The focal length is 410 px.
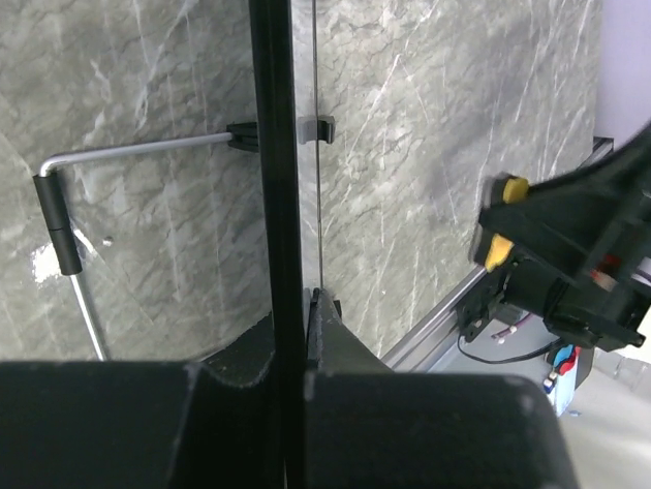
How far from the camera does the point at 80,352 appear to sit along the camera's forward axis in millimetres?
233

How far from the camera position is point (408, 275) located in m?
0.402

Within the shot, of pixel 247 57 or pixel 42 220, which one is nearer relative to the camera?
pixel 42 220

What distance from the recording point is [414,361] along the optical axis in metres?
0.454

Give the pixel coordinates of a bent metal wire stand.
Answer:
(130, 151)

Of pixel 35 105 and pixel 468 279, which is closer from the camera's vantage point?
pixel 35 105

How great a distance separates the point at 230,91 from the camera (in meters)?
0.241

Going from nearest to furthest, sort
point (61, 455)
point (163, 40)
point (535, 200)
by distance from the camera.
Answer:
1. point (61, 455)
2. point (163, 40)
3. point (535, 200)

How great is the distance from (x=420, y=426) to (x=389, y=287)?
14.36 inches

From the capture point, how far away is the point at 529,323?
2.032 feet

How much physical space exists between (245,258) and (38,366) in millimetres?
251

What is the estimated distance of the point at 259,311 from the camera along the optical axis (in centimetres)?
30.4

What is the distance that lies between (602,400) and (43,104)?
1.079 m

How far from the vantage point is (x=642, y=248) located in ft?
0.759

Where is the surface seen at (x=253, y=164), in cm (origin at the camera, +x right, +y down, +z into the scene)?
(-4.7, -5.2, 26.5)

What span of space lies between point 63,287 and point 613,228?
0.318 metres

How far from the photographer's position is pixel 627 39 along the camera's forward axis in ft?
1.676

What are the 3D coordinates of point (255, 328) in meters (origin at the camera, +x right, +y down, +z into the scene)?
(-0.017, 0.021, 0.100)
